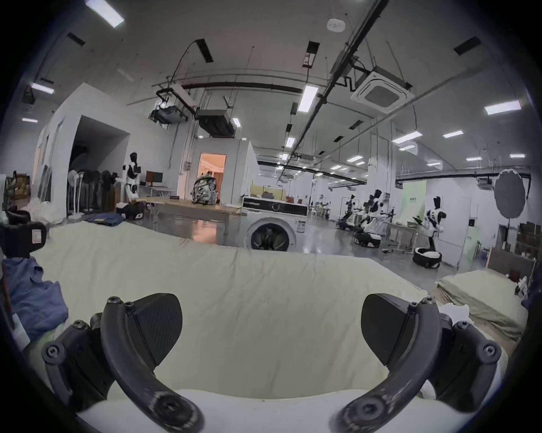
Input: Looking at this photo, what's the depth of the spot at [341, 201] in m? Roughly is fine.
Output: about 7.2 meters
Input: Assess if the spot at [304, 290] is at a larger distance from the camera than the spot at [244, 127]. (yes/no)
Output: no
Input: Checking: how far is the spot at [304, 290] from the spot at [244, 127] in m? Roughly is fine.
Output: about 8.8 meters
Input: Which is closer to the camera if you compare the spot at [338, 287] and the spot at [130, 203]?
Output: the spot at [338, 287]
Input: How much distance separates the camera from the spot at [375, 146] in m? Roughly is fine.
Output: about 5.6 meters
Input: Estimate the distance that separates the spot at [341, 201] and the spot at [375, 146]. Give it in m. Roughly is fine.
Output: about 3.0 meters
